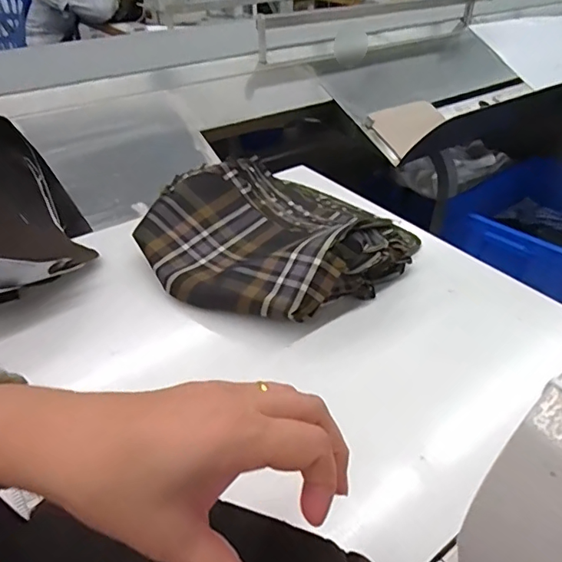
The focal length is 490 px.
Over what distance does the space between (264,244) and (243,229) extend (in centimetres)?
3.7

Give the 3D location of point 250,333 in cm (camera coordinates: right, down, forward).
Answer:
(-3.0, 5.1, 48.0)

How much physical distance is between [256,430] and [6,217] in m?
0.543

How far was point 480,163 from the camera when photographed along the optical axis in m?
1.383

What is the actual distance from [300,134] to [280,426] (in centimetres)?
208.1

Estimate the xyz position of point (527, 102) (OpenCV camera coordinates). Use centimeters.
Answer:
(65.3, -47.4, 130.5)

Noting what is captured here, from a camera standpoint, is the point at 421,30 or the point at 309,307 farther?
the point at 421,30

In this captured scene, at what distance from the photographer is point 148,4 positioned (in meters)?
1.786

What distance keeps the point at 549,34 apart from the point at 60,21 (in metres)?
1.680

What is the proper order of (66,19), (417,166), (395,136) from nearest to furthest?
(395,136)
(417,166)
(66,19)

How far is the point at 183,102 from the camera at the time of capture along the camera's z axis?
3.165 ft

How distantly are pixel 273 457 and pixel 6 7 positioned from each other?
1.376m

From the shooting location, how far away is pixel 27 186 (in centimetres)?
65.5

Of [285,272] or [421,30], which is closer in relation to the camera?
[285,272]

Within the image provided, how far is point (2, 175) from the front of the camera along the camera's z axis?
0.649 meters

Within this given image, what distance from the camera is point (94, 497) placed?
8.37 inches

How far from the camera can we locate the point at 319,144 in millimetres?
1944

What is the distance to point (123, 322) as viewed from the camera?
0.491m

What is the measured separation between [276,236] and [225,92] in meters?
0.582

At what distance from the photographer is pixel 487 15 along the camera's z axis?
1.401 m

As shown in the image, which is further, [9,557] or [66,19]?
[66,19]

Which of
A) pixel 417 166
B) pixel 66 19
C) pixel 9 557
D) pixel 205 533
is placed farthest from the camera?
pixel 66 19

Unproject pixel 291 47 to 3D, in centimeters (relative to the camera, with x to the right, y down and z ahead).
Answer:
(2.4, -54.0, 113.9)
